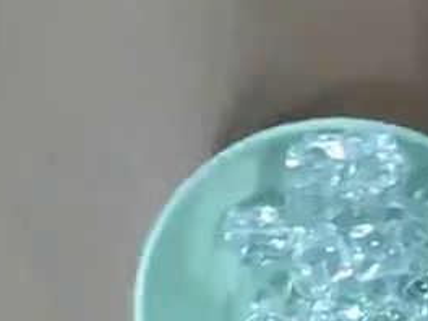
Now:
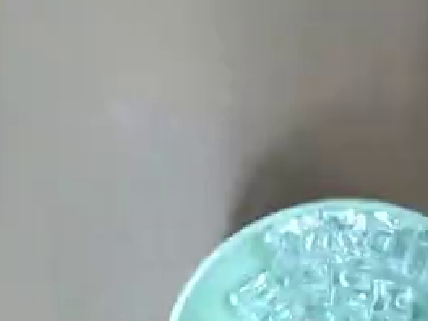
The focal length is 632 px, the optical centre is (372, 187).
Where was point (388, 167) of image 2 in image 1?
[388, 97]
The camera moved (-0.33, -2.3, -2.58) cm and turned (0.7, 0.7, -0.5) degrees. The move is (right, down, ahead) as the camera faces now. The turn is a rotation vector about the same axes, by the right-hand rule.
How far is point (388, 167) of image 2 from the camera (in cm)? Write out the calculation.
In image 1: (388, 97)
Lens distortion: small
Corrected for the turn = (388, 97) rotated by (-0.7, -0.7, 0.5) degrees = (381, 105)
Parallax in y = 105 - 167 = -62 px
Pixels from centre = 105 - 187 = -82 px
Depth = (focal length · move down - pixels from centre · move ahead) / parallax = (632 · (-2.3) - (-82) · (-2.58)) / (-62) = (-1453.6 - 211.56) / (-62) = -1665.16 / (-62) = 26.9 cm
